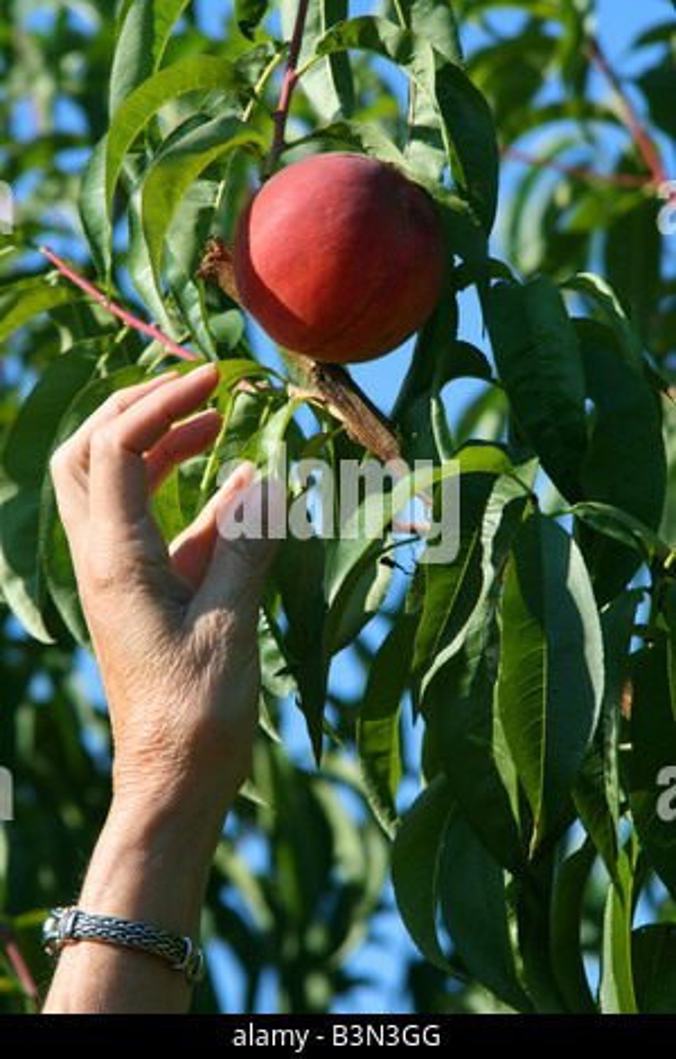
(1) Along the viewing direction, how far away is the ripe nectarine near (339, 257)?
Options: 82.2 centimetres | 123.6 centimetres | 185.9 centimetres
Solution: 82.2 centimetres
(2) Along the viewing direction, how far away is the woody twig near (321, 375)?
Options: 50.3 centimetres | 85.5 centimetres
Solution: 85.5 centimetres
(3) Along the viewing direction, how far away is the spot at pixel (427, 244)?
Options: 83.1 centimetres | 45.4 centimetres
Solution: 83.1 centimetres
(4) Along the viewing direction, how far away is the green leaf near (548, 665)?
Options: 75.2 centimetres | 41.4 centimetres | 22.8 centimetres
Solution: 75.2 centimetres
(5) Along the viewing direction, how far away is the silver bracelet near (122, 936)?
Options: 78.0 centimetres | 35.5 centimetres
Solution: 78.0 centimetres
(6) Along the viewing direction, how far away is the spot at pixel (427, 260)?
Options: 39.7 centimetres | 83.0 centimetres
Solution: 83.0 centimetres
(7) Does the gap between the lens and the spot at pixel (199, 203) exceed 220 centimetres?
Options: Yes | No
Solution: No
